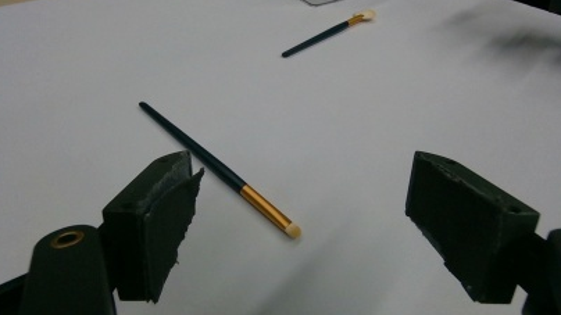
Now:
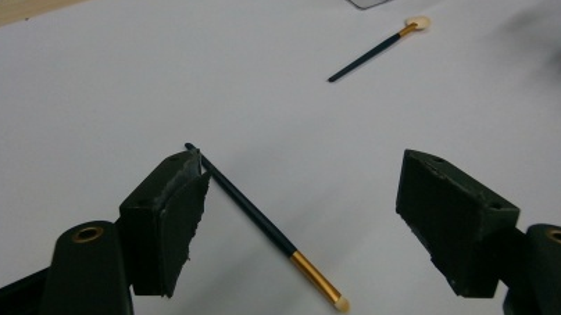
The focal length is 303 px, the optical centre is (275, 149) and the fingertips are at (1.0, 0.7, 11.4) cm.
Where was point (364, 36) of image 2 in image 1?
[316, 25]
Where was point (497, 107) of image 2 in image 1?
[445, 79]
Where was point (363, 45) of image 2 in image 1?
[314, 30]
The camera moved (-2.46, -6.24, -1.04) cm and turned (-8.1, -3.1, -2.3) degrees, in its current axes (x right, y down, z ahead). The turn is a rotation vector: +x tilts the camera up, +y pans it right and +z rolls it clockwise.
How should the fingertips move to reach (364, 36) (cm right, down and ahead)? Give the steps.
Same point in image 1: (316, 25)
Lens distortion: small
Corrected for the turn = (316, 25) rotated by (8.1, 3.1, 2.3) degrees = (343, -28)
Disparity in y = -28 − 36 = -64 px
Pixels from centre = -28 − 149 = -177 px
Depth = (focal length × move down − pixels from centre × move ahead) ÷ disparity = (303 × (-6.24) − (-177) × (-1.04)) ÷ (-64) = (-1890.72 − 184.08) ÷ (-64) = -2074.8 ÷ (-64) = 32.4 cm
Right of the camera ≈ 9.6 cm
Down from the camera ≈ -12.2 cm
From the fingertips = (right, down, depth) − fingertips = (9.6, -12.2, 32.4) − (1.0, 0.7, 11.4) = (8.6, -12.9, 21.0) cm
Between the fingers? no
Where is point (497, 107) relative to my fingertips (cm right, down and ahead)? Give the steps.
Same point in image 1: (445, 79)
Lens distortion: small
Corrected for the turn = (445, 79) rotated by (8.1, 3.1, 2.3) degrees = (479, 37)
Disparity in y = 37 − 107 = -70 px
Pixels from centre = 37 − 149 = -112 px
Depth = (focal length × move down − pixels from centre × move ahead) ÷ disparity = (303 × (-6.24) − (-112) × (-1.04)) ÷ (-70) = (-1890.72 − 116.48) ÷ (-70) = -2007.2 ÷ (-70) = 28.7 cm
Right of the camera ≈ 21.4 cm
Down from the camera ≈ -4.1 cm
From the fingertips = (right, down, depth) − fingertips = (21.4, -4.1, 28.7) − (1.0, 0.7, 11.4) = (20.4, -4.8, 17.3) cm
Between the fingers? no
